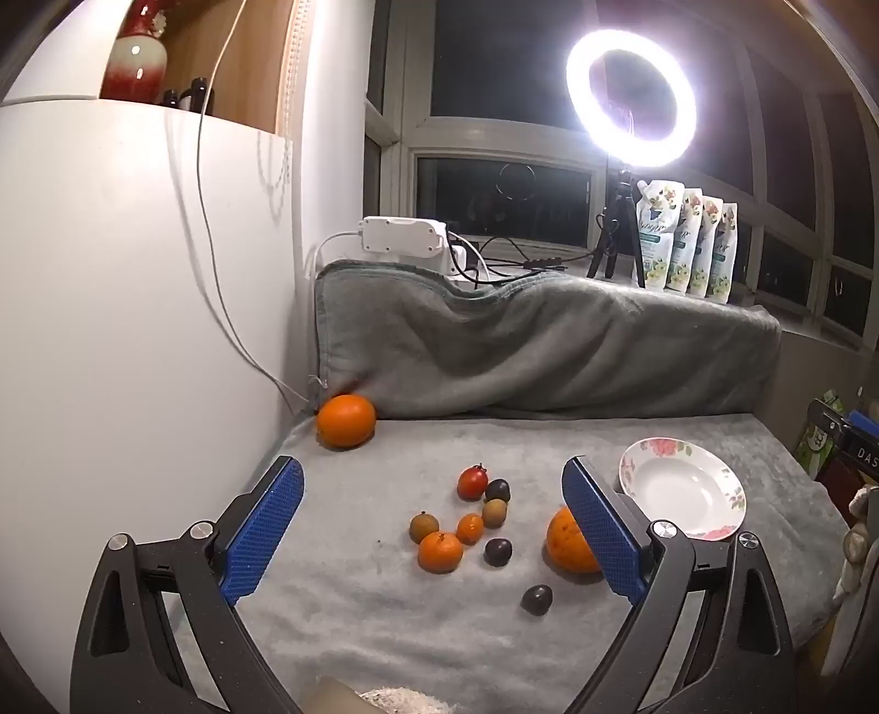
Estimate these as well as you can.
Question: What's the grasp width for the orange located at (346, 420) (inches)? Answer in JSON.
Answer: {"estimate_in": 2.9}

